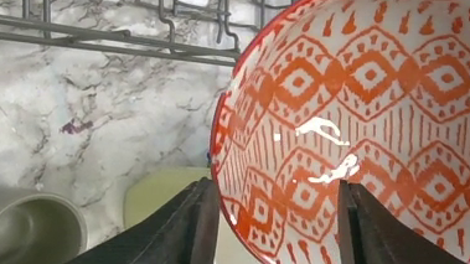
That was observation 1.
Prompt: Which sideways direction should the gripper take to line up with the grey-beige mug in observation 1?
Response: Left

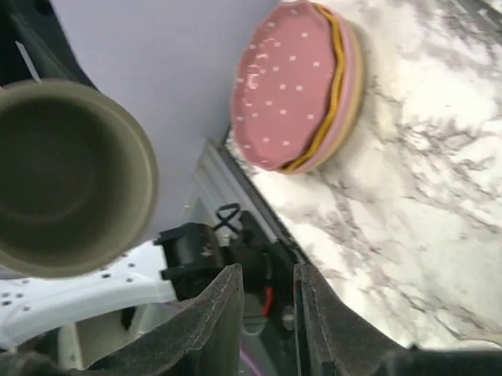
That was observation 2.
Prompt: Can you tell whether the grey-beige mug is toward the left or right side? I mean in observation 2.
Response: Left

